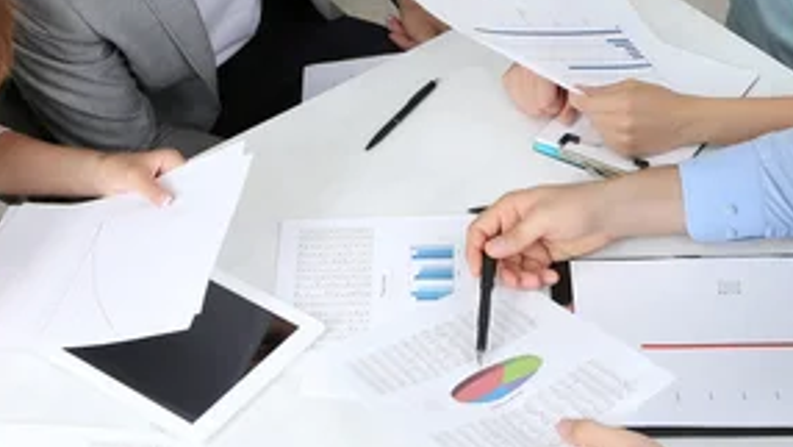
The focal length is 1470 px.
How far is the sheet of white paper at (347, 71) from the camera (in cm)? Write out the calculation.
Edges: (301, 98), (396, 54)
Physical size ≈ 14.1 cm
Size in pixels = √((396 - 301)² + (98 - 54)²) = 105 px
Depth = focal length × physical size / size in pixels = 1470 × 14.1 / 105 = 197.4 cm
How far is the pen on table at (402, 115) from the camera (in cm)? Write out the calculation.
Edges: (365, 150), (438, 79)
Physical size ≈ 11.9 cm
Size in pixels = √((438 - 365)² + (150 - 79)²) = 102 px
Depth = focal length × physical size / size in pixels = 1470 × 11.9 / 102 = 171.5 cm
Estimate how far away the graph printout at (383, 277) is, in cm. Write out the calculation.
Edges: (274, 286), (469, 280)
Physical size ≈ 20.0 cm
Size in pixels = √((469 - 274)² + (286 - 280)²) = 195 px
Depth = focal length × physical size / size in pixels = 1470 × 20.0 / 195 = 150.8 cm
